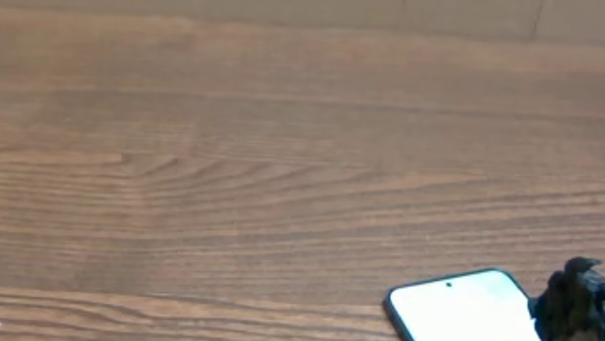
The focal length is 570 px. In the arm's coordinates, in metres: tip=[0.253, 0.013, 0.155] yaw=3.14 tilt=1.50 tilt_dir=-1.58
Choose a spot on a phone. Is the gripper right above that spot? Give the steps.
Phone: at (472, 329)
Where the gripper would land: below the picture
Gap right in the picture ~ 0.131 m
Gap up in the picture ~ 0.122 m
Picture right, in the arm's axes = (cos(yaw), sin(yaw)) = (cos(3.14), sin(3.14)) = (-1.000, 0.002)
Picture up, in the arm's axes = (-sin(yaw), cos(yaw)) = (-0.002, -1.000)
Move = gap right * picture right + gap up * picture up = 0.131 * (-1.000, 0.002) + 0.122 * (-0.002, -1.000) = (-0.131, -0.122) m
Goal = tip + move = (0.253, 0.013) + (-0.131, -0.122) = (0.122, -0.109) m
Length of the move = sqrt((-0.131)**2 + (-0.122)**2) = 0.179 m
Lined up (within 0.02 m)? 0.179 >= 0.02, so no
